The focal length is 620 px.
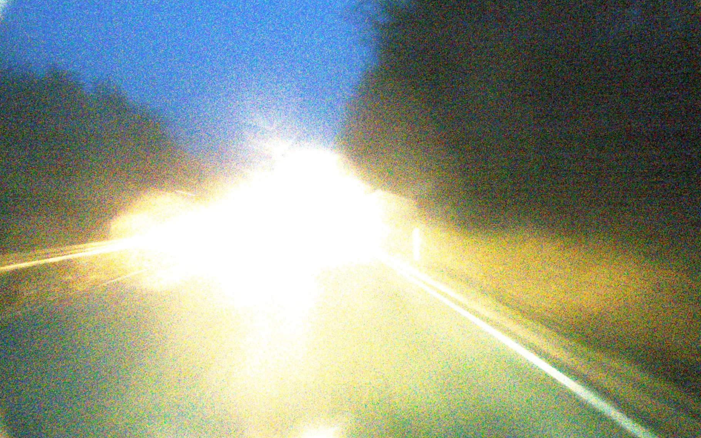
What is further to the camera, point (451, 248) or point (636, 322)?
point (451, 248)

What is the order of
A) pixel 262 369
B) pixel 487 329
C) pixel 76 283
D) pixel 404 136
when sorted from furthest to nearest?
pixel 404 136 → pixel 76 283 → pixel 487 329 → pixel 262 369

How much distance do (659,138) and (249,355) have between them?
11874mm

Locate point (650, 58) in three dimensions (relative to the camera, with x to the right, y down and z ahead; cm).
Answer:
(598, -304, 1231)

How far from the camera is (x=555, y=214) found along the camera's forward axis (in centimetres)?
1705

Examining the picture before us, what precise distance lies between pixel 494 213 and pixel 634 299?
12589 mm

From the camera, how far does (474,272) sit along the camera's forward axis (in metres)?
16.2

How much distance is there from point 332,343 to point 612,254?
6.52 m

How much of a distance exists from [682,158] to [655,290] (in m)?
6.29

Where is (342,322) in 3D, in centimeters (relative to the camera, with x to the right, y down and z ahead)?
(-11, 142, 889)

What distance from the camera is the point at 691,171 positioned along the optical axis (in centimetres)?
1156

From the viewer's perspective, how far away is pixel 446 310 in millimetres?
10217

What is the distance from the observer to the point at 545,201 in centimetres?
1825

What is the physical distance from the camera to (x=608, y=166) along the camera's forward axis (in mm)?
15240

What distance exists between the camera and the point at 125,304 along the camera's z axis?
403 inches

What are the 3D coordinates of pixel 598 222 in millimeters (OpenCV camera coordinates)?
(5610, 75, 13986)

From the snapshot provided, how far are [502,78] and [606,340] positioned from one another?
16337 mm

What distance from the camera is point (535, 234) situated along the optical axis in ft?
53.7

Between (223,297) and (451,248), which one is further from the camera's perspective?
(451,248)

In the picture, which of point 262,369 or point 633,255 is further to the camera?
point 633,255

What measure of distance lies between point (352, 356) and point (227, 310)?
3.56 meters

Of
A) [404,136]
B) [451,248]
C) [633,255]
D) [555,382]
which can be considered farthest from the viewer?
[404,136]

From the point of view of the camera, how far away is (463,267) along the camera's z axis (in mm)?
17273
